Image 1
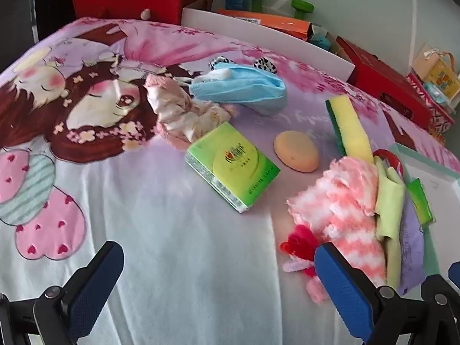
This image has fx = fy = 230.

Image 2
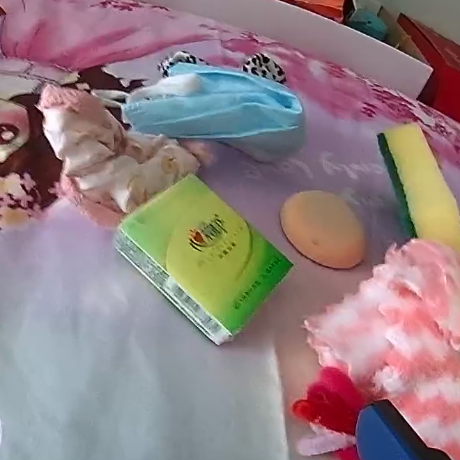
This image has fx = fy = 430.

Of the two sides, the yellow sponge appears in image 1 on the right.
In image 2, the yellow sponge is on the right.
